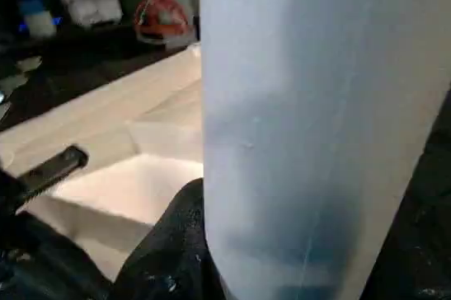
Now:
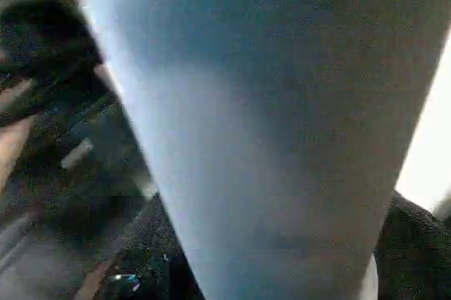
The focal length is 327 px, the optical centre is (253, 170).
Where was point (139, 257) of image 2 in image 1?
on the gripper
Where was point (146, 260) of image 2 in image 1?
on the gripper
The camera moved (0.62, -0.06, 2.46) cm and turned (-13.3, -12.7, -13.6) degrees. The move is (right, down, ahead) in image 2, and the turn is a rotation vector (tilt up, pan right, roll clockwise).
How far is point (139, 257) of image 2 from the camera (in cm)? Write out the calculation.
Same point in image 1: it moves with the camera, so can't triangulate
Depth by eye: about 6.7 cm
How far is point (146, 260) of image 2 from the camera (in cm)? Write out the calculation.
Same point in image 1: it moves with the camera, so can't triangulate
Depth by eye: about 6.7 cm
